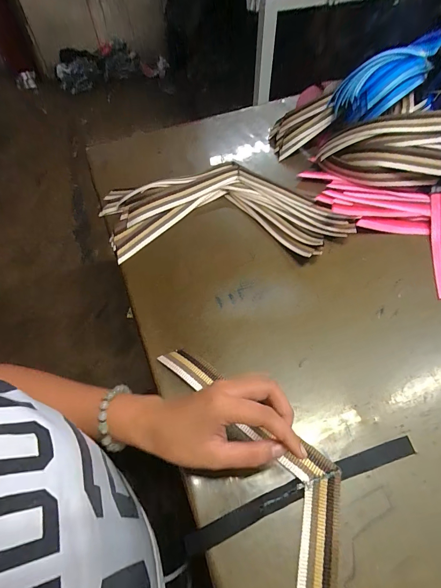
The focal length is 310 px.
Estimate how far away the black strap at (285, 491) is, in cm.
28.7
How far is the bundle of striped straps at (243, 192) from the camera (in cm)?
46.6
